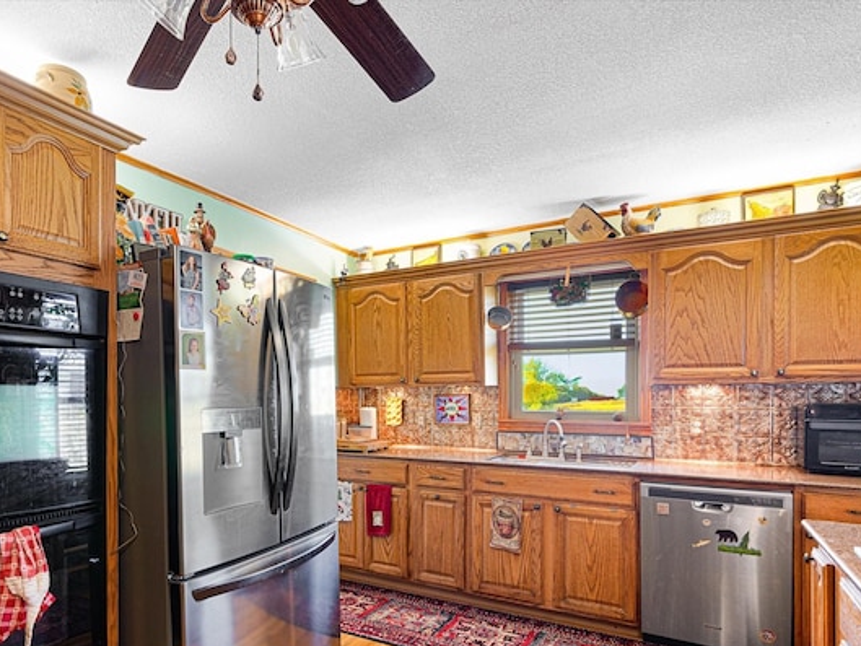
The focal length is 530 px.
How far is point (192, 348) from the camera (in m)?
1.771
